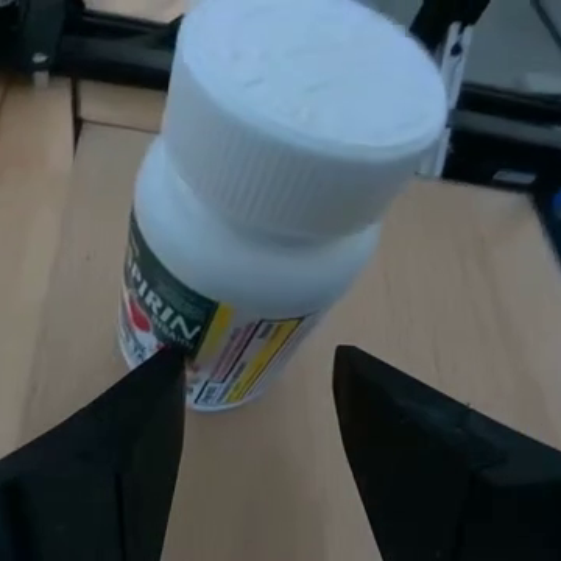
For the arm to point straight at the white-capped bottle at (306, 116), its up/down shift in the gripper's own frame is 5.3 centimeters up.
